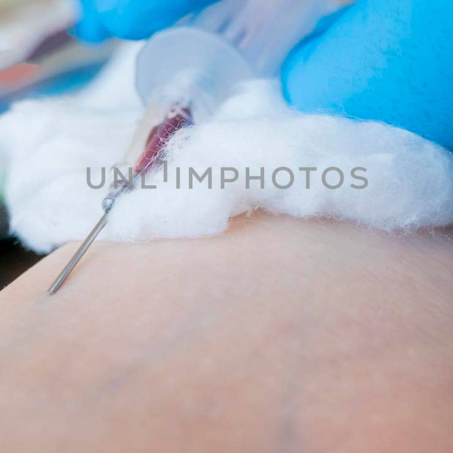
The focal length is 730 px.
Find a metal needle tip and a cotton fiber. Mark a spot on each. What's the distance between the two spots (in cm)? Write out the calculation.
Metal needle tip: at (81, 252), depth ≈ 12.7 cm
Cotton fiber: at (217, 170), depth ≈ 12.6 cm
Offset across the image ≈ 2.8 cm
Depth offset = 12.7 − 12.6 = 0.1 cm
Distance = √(offset across the image² + depth offset²) = √(2.8² + 0.1²) = 2.8 cm
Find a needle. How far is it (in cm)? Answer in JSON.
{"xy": [125, 186], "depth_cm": 13.2}
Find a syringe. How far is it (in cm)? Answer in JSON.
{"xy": [239, 38], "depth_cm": 16.9}
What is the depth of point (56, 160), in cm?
14.9
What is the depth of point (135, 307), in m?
0.12
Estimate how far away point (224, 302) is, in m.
0.12
